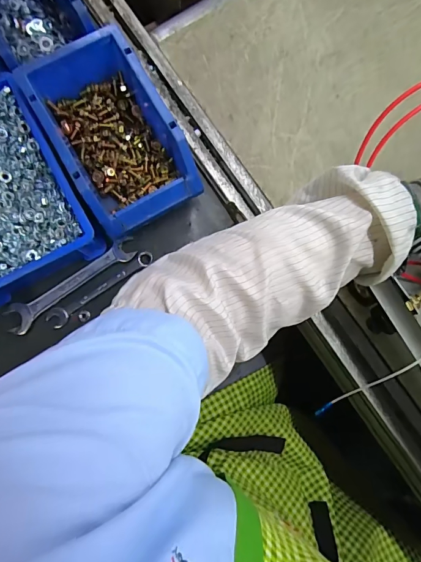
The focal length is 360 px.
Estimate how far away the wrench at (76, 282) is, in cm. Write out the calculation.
Opposite edges: (9, 329), (123, 250)
Physical span across the line of sight ~ 15.1 cm
Span in the image = sqrt((123 - 9)**2 + (329 - 250)**2) = 139 px
Depth = focal length * physical span / span in the image = 360 * 15.1 / 139 = 39.1 cm
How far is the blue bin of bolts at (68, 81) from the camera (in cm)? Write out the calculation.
Opposite edges: (65, 46), (160, 215)
Physical span across the line of sight ~ 20.6 cm
Span in the image = sqrt((160 - 65)**2 + (215 - 46)**2) = 194 px
Depth = focal length * physical span / span in the image = 360 * 20.6 / 194 = 38.2 cm
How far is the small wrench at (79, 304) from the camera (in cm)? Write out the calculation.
Opposite edges: (51, 324), (153, 257)
Physical span across the line of sight ~ 13.3 cm
Span in the image = sqrt((153 - 51)**2 + (324 - 257)**2) = 122 px
Depth = focal length * physical span / span in the image = 360 * 13.3 / 122 = 39.2 cm
